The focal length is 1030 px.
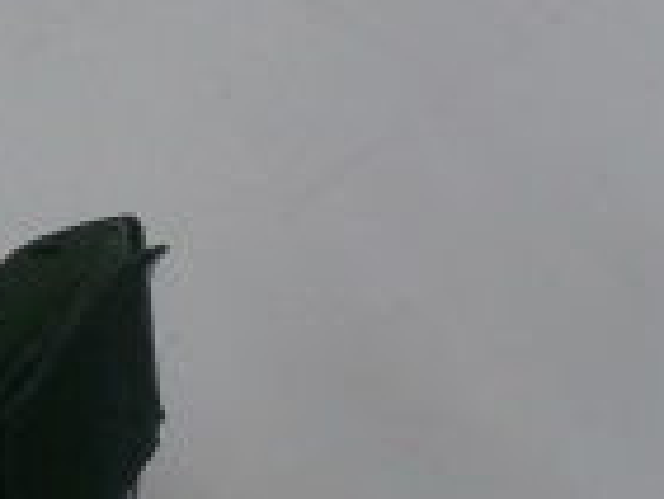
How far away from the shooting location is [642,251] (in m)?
0.241

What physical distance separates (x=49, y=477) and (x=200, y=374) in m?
0.104

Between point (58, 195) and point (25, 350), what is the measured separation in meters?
0.126

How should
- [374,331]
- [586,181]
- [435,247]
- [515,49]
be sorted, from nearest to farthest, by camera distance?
1. [374,331]
2. [435,247]
3. [586,181]
4. [515,49]

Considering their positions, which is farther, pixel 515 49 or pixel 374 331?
pixel 515 49

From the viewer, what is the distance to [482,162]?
243mm

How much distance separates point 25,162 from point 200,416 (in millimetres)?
63

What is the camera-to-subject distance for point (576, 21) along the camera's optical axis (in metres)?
0.302

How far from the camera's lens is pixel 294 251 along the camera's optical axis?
20.7 cm

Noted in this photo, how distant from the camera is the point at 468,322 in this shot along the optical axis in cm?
20.8

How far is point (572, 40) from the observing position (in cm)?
29.4

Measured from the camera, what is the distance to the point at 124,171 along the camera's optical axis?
0.208 metres

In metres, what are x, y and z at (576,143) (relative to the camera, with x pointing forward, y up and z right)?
(0.261, 0.028, 0.064)

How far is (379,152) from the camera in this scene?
0.234 metres

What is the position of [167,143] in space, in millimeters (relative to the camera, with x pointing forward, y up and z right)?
(216, 22, -33)

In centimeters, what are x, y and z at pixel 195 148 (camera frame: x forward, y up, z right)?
(21.8, 2.1, -2.8)

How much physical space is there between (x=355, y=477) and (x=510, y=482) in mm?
30

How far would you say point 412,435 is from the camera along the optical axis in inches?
7.33

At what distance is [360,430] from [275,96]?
0.088 m

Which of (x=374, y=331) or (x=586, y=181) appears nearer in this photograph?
(x=374, y=331)

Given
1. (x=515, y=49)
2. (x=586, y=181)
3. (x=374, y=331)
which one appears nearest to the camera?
(x=374, y=331)
